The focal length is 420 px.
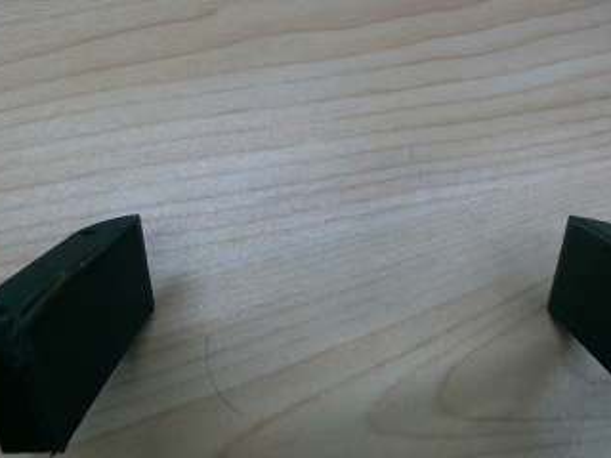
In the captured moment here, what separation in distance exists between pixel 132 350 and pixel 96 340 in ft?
0.076

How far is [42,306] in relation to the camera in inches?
2.28

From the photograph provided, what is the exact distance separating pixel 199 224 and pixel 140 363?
0.034 metres

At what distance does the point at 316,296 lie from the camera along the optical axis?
9.5cm

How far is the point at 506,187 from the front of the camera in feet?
0.352

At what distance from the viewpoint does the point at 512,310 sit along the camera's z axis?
3.68 inches

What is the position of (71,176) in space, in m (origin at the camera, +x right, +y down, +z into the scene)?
(-0.061, -0.014, 0.109)

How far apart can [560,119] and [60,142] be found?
14.0cm

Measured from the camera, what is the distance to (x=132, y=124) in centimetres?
11.6

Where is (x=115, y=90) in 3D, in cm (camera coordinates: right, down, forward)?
(-5.5, -4.0, 12.2)

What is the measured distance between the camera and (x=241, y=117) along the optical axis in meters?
0.117

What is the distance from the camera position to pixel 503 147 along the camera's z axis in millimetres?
113

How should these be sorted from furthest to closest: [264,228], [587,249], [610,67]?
[610,67]
[264,228]
[587,249]

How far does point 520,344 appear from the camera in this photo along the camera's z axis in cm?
9.0

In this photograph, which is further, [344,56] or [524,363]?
[344,56]

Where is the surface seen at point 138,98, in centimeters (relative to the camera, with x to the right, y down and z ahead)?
(-4.8, -3.8, 12.0)

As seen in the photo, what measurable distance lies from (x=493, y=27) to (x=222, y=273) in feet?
0.384

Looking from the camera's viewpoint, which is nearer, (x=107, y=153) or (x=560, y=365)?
(x=560, y=365)

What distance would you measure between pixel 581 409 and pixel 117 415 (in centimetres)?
9.6

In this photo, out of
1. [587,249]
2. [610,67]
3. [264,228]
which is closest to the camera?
[587,249]

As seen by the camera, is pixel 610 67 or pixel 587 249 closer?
pixel 587 249

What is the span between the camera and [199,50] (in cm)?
12.9

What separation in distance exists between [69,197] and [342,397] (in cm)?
8.3
